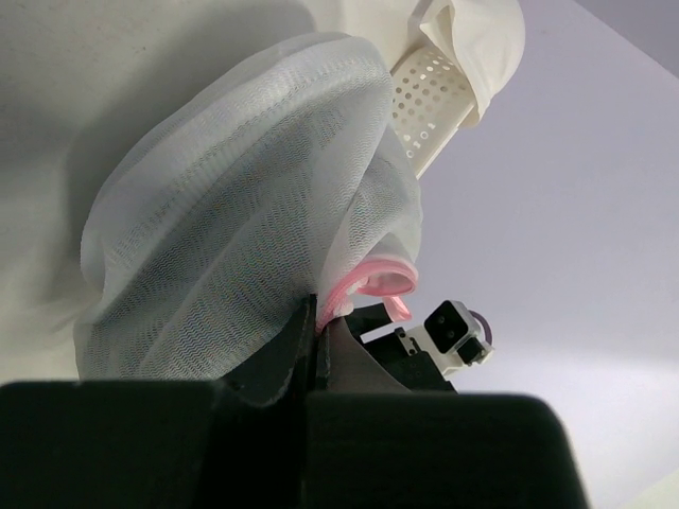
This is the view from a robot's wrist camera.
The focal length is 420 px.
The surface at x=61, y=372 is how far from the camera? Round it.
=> 0.24 metres
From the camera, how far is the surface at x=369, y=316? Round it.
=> 0.39 metres
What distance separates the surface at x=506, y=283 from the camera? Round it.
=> 0.78 metres
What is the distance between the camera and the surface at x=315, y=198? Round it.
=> 0.15 metres
